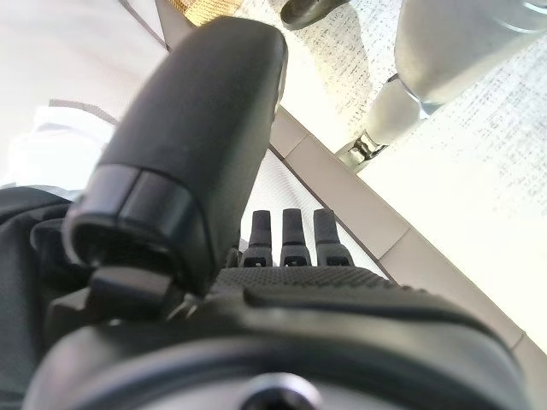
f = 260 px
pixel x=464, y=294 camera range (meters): 0.446
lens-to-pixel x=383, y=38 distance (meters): 0.557
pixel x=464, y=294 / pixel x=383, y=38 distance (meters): 0.532
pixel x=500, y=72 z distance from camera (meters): 0.494
